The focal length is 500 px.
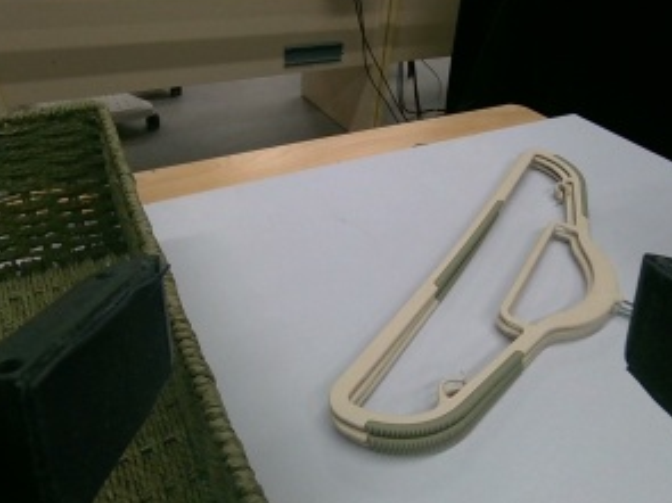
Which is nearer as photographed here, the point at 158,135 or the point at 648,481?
the point at 648,481

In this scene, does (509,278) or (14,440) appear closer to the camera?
(14,440)

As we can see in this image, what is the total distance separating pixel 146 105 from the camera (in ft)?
6.00

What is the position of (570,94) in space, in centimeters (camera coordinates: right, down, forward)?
(60.2, -40.3, 124.2)

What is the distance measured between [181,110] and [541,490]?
2.05 metres

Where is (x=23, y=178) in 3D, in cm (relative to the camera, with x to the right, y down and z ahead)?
(-20.7, -4.8, 33.0)

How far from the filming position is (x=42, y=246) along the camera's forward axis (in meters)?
0.36

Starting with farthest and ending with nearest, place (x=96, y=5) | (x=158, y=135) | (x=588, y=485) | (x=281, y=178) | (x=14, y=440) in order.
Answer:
(x=158, y=135) > (x=96, y=5) > (x=281, y=178) > (x=588, y=485) > (x=14, y=440)

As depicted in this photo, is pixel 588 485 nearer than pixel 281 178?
Yes

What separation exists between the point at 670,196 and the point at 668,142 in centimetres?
62.1

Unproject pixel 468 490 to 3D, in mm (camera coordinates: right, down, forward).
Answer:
(70, 126, 260)

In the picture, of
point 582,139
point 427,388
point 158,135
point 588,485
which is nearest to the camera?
point 588,485

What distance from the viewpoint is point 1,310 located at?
33.1cm

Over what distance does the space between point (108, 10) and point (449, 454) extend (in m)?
1.37

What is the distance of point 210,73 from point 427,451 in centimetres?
140.9

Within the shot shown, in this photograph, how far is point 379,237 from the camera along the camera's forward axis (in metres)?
0.43

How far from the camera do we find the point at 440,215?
46.7cm

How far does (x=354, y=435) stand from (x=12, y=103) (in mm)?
1391

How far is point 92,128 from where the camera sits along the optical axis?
33.2 cm

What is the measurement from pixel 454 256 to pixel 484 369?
119 millimetres

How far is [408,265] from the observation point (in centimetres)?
40.5

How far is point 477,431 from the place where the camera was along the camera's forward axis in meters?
0.29

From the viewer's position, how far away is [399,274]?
39.6 centimetres
